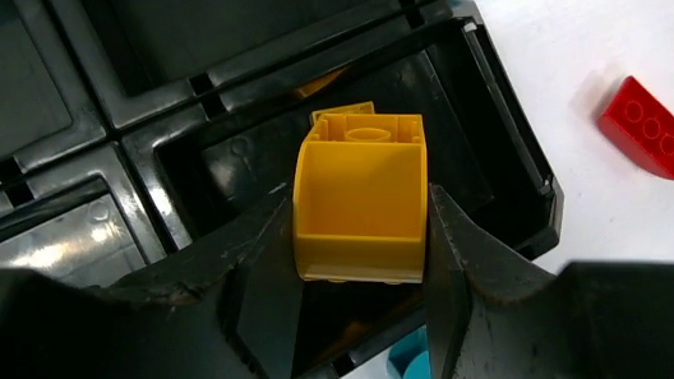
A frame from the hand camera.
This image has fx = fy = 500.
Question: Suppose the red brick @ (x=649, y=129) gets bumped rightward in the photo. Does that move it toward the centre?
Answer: no

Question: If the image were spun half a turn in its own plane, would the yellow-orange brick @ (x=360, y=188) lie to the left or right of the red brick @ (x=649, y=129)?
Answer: right

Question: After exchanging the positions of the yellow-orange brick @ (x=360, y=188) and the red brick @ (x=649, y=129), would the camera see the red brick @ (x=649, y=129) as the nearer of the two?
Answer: yes

